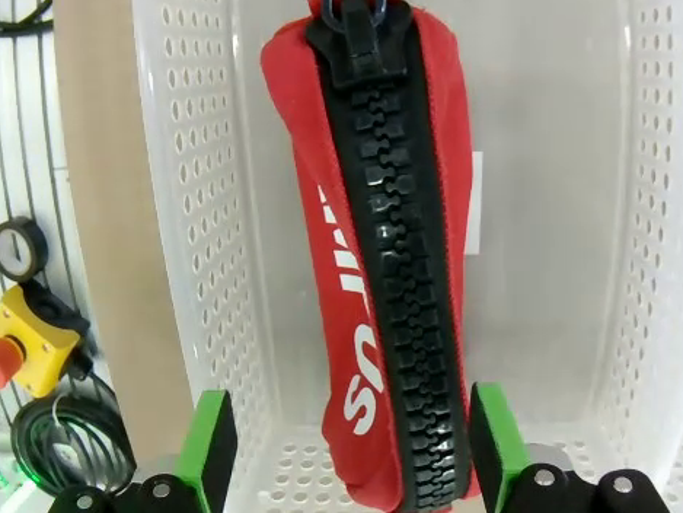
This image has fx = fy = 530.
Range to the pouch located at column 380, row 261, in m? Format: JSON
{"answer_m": 0.151}
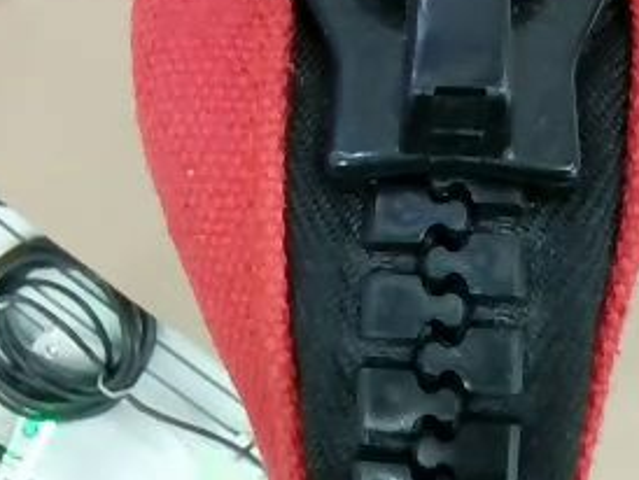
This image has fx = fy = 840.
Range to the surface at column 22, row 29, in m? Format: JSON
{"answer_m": 0.408}
